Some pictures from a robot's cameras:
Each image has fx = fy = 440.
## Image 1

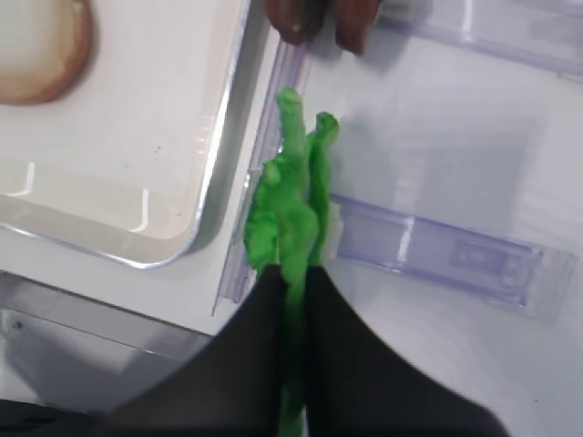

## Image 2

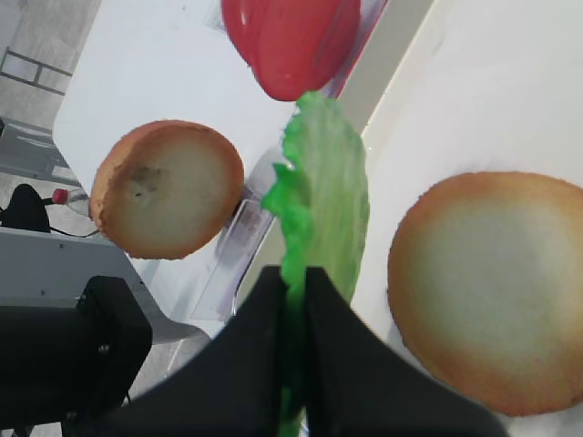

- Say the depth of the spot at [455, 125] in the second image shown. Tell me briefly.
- Roughly 22.4 cm.
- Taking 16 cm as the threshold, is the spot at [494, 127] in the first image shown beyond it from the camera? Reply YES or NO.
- YES
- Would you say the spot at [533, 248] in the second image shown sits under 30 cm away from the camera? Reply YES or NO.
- YES
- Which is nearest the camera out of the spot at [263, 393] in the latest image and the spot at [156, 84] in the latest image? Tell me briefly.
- The spot at [263, 393] in the latest image.
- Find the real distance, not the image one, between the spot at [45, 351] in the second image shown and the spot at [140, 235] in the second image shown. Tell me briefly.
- Straight line: 15.4 cm.
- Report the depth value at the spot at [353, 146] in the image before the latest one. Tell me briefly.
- 24.8 cm.
